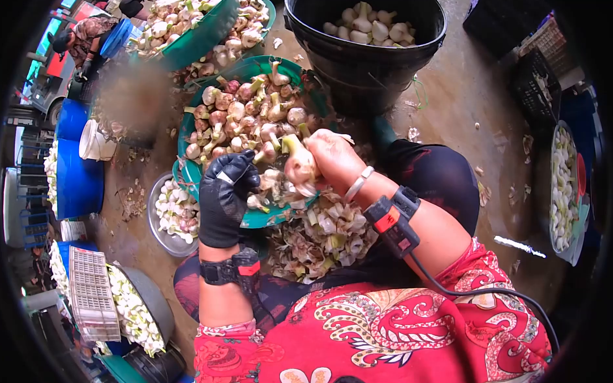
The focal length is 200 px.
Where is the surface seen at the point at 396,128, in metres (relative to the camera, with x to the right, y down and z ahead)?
(0.324, -0.224, 0.638)

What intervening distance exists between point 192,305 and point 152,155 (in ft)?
2.97

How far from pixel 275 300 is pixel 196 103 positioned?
68.0 centimetres

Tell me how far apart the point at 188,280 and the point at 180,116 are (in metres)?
0.81

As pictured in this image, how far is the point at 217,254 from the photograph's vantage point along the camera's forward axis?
25.7 centimetres

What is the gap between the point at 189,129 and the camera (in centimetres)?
60.8

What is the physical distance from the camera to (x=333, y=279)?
344 mm

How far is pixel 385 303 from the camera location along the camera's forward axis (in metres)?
0.21

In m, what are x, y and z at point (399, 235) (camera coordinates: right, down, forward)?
(0.098, 0.047, 0.191)

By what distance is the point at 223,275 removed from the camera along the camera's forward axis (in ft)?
0.82

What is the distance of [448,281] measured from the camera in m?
0.18

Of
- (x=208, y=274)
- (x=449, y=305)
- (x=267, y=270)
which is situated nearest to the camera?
(x=449, y=305)

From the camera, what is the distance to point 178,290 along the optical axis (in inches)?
11.28

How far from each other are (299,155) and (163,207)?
2.512 ft

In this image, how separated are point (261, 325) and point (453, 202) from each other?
385 mm

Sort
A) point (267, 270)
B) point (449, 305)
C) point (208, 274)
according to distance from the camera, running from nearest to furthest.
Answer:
point (449, 305)
point (208, 274)
point (267, 270)

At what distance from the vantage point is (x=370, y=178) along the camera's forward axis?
24.0cm

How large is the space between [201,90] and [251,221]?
51.1 centimetres

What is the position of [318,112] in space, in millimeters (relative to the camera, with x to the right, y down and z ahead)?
(37, -230, 548)

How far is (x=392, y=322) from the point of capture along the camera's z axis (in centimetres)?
16.2

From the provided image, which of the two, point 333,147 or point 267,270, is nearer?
point 333,147

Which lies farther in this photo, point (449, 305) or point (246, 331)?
point (246, 331)

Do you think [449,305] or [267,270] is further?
[267,270]
